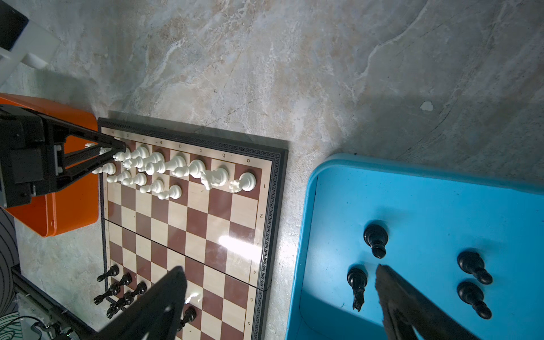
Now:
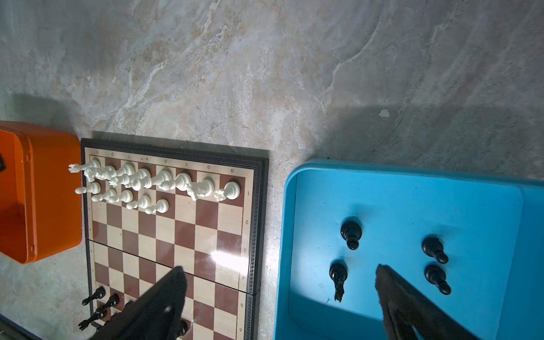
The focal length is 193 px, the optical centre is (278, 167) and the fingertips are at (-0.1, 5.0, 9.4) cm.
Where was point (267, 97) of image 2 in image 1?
[291, 82]
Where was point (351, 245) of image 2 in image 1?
[377, 253]
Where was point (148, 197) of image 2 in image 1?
[161, 182]
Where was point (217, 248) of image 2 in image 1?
[229, 239]
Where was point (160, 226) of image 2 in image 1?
[172, 212]
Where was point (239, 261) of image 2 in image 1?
[251, 255]
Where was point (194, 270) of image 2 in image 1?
[205, 259]
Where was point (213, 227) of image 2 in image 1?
[226, 218]
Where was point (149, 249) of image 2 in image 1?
[161, 234]
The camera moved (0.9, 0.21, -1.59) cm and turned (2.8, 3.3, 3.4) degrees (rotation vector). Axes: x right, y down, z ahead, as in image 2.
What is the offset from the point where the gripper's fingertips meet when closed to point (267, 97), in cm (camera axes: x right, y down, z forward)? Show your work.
Match in image 1: (291, 82)
Lens distortion: small
Without the rotation = (291, 82) rotated by (-2.8, -3.3, -3.4) degrees = (275, 93)
Parallax in x = 275 − 267 = 8 px, too small to triangulate
Depth by eye ≈ 20.8 cm
Right of the camera ≈ -1.2 cm
Down from the camera ≈ -7.1 cm
Offset = (right, down, depth) − fingertips = (-1.2, -7.1, 20.8) − (-0.1, 5.0, 9.4) = (-1.1, -12.1, 11.4) cm
Between the fingers? no
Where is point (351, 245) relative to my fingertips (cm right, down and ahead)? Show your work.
Match in image 1: (377, 253)
Lens distortion: small
Without the rotation = (377, 253) rotated by (-2.8, -3.3, -3.4) degrees = (370, 256)
Parallax in x = 370 − 351 = 19 px
Pixels from centre = 370 − 278 = 92 px
Depth = (focal length × move right − pixels from centre × move ahead) / parallax = (193 × 0.9 − 92 × (-1.59)) / 19 = (173.7 − (-146.28)) / 19 = 319.98 / 19 = 16.8 cm
Right of the camera ≈ 6.3 cm
Down from the camera ≈ 6.4 cm
Offset = (right, down, depth) − fingertips = (6.3, 6.4, 16.8) − (-0.1, 5.0, 9.4) = (6.4, 1.4, 7.4) cm
Between the fingers? no
